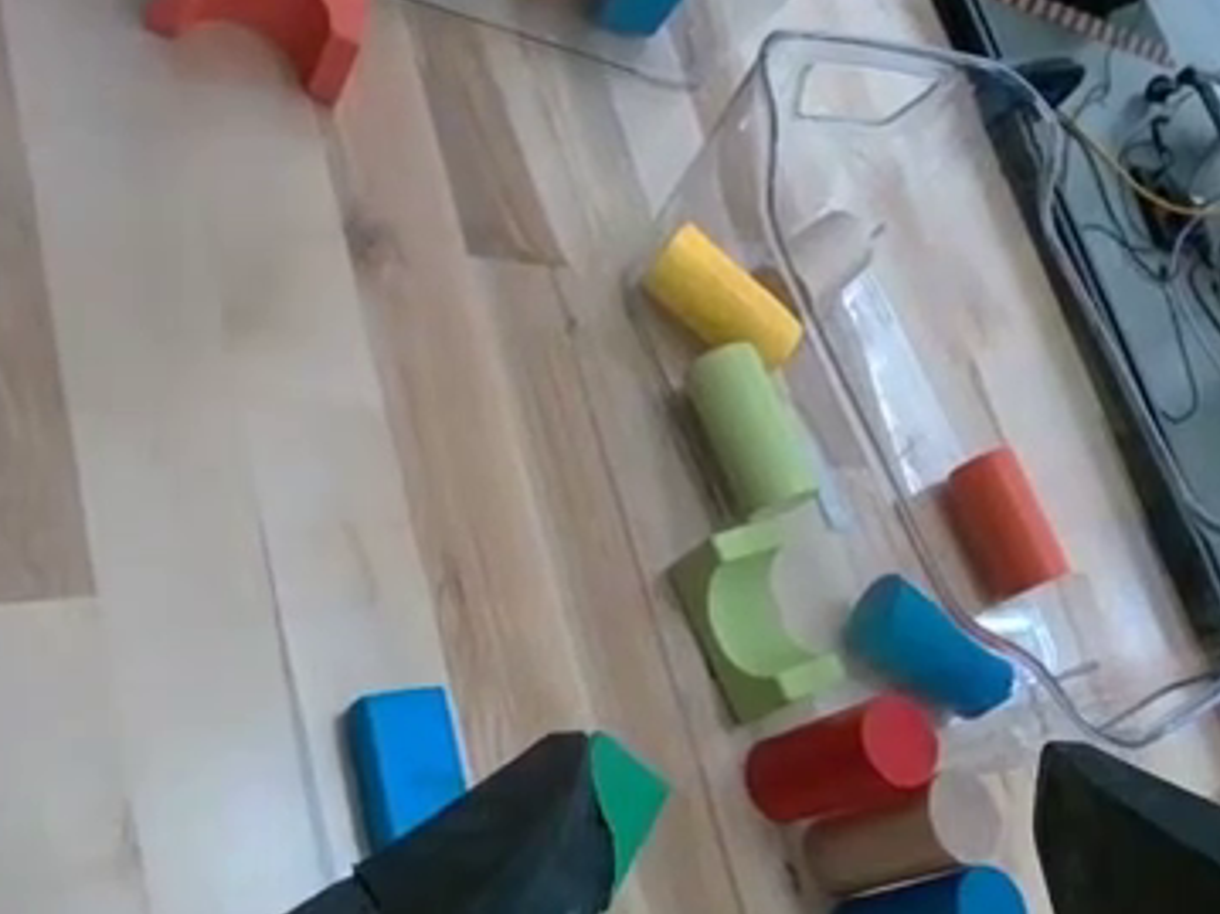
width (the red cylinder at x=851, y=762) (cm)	3.0
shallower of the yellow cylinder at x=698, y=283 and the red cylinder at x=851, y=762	red cylinder
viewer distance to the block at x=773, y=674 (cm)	35.8
